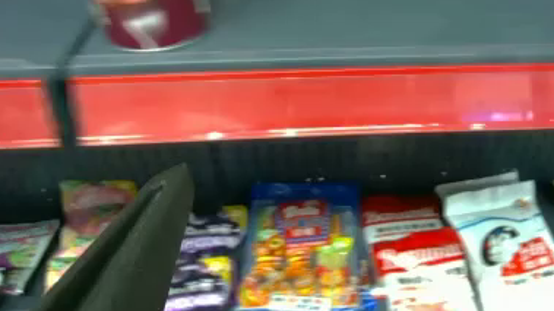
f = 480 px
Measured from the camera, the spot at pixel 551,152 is 72 cm away.
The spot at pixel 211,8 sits 36 cm from the camera.
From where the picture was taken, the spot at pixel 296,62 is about 29 cm away.
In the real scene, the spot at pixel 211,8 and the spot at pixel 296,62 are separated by 10 cm, point to point.
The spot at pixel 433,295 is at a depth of 59 cm.
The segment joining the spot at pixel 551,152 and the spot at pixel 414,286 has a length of 34 cm.
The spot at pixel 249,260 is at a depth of 65 cm.
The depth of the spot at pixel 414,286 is 60 cm.
